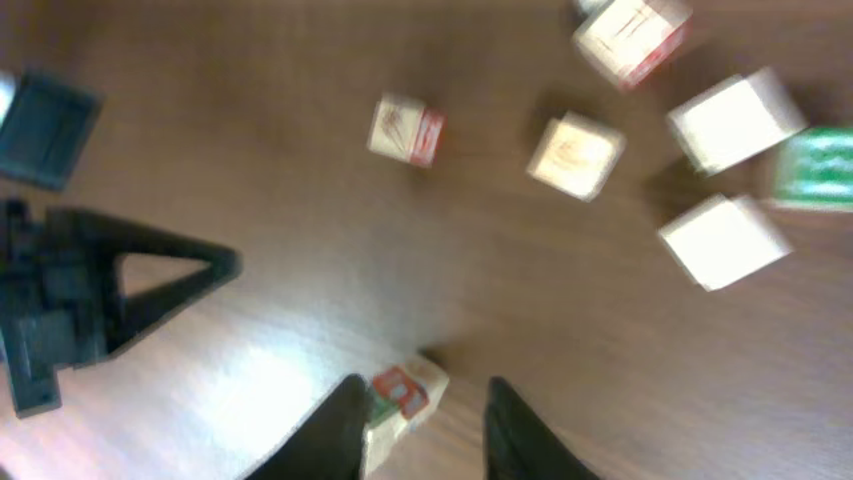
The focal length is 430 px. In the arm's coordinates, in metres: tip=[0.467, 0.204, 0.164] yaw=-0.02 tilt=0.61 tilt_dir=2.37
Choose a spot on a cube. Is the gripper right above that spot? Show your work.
Cube: pixel (724, 242)
Where the gripper would land: (560, 293)
Gap right in the image ≈ 0.074 m
Gap up in the image ≈ 0.032 m
Image right, in the arm's axes = (cos(yaw), sin(yaw)) = (cos(-0.02), sin(-0.02)) = (1.000, -0.020)
Image up, in the arm's axes = (-sin(yaw), cos(yaw)) = (0.020, 1.000)
Move = gap right * image right + gap up * image up = 0.074 * (1.000, -0.020) + 0.032 * (0.020, 1.000) = (0.075, 0.031) m
Goal = tip + move = (0.467, 0.204) + (0.075, 0.031) = (0.542, 0.235) m
Distance to move = sqrt(0.075^2 + 0.031^2) = 0.081 m
Lined up (within 0.02 m)? 0.081 >= 0.02, so no
